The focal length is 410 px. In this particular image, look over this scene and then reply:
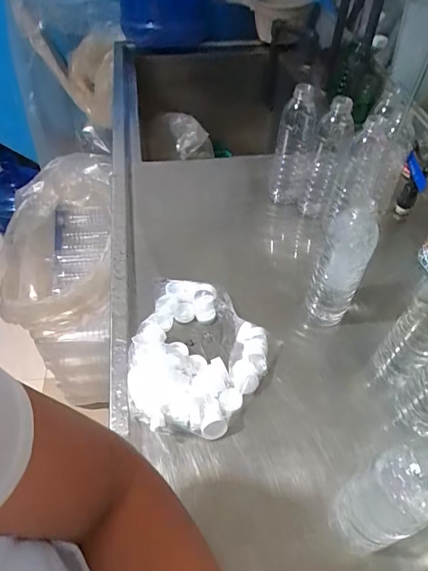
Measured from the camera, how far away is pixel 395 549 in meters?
0.43

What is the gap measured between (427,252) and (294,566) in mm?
502

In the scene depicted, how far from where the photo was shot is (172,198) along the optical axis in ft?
3.19

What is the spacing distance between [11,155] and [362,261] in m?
1.91

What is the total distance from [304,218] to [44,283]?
89.3 centimetres

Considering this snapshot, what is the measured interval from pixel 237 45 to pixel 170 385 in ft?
4.21

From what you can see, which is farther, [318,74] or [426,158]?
[318,74]

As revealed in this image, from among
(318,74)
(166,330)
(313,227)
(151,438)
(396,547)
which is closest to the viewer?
(396,547)

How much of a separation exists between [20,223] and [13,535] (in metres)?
1.21

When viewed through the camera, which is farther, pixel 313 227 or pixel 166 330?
pixel 313 227

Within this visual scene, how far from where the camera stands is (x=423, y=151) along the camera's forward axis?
67.9 centimetres

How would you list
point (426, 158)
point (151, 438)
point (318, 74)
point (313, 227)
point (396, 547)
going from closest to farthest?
1. point (396, 547)
2. point (151, 438)
3. point (426, 158)
4. point (313, 227)
5. point (318, 74)

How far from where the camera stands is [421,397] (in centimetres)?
47.9

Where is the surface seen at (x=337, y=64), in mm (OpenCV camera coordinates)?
(313, -557, 1042)

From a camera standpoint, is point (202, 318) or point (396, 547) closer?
point (396, 547)

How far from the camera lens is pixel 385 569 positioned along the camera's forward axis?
0.42 metres

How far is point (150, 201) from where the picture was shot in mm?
957

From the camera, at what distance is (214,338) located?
23.43 inches

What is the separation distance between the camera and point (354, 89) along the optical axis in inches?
36.77

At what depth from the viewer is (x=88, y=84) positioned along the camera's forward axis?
1559mm

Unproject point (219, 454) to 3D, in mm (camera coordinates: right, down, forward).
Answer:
(7, 203, 497)

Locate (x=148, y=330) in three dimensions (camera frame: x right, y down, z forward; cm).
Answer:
(-8.9, 6.0, 55.6)

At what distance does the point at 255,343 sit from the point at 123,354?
17.9 centimetres
